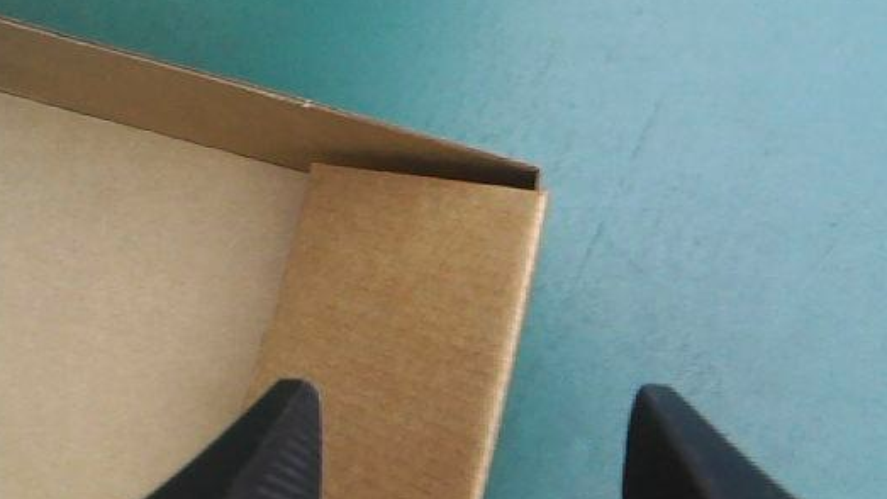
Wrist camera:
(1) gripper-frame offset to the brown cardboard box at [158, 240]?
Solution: 0.120 metres left; 0.048 metres down; 0.198 metres forward
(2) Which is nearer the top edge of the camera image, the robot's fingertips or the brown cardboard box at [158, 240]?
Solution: The brown cardboard box at [158, 240]
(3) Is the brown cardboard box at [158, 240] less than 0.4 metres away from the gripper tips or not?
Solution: Yes
